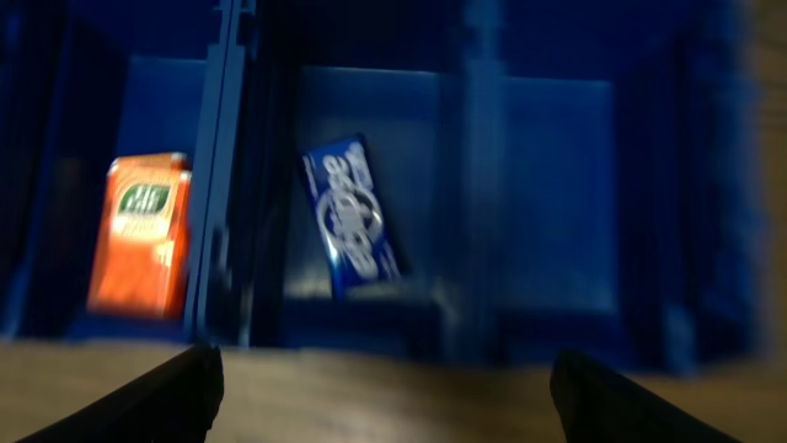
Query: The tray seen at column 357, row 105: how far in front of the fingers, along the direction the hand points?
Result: about 162 millimeters
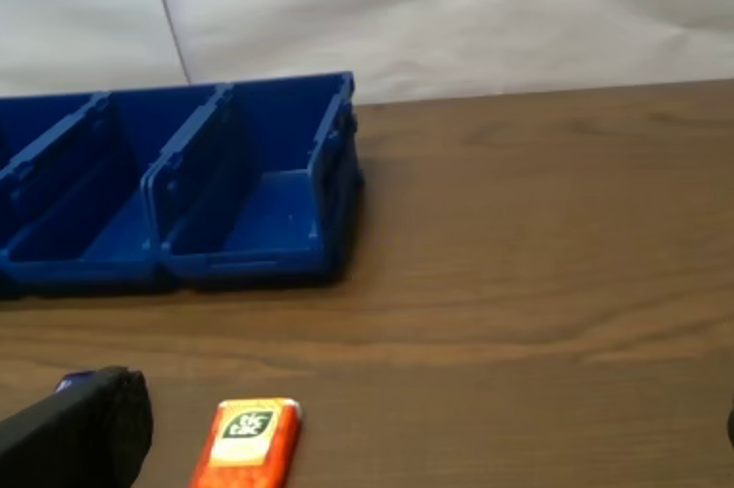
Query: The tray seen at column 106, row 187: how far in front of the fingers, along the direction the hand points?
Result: about 330 millimeters
